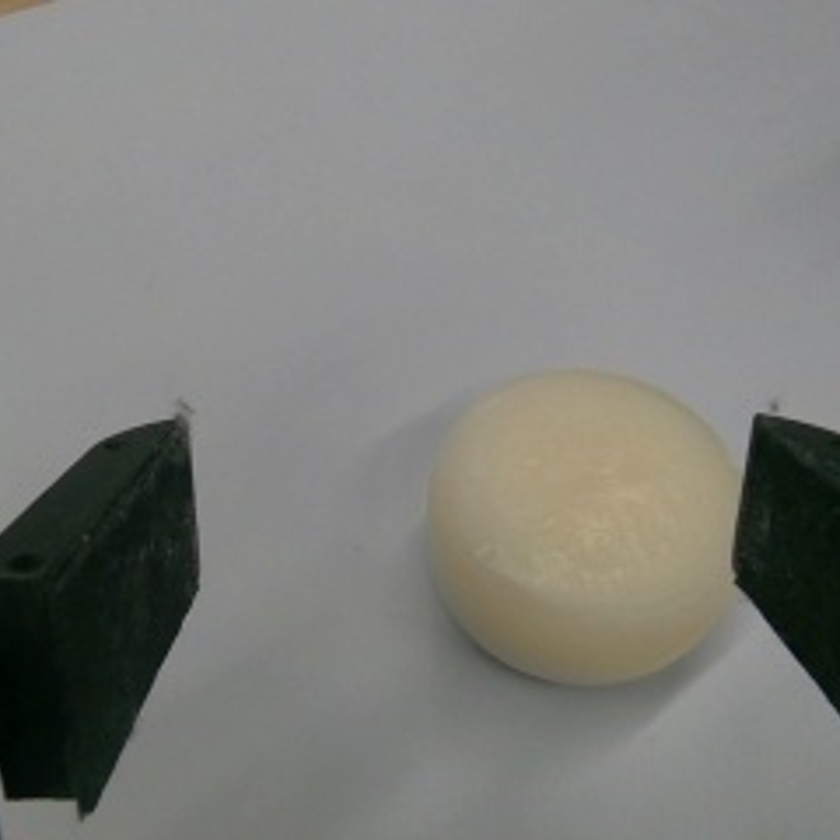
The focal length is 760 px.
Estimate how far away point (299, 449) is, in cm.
20.0
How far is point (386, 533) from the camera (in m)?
0.185
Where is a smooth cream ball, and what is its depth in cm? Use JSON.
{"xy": [586, 477], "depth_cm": 15.2}
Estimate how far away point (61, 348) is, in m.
0.221
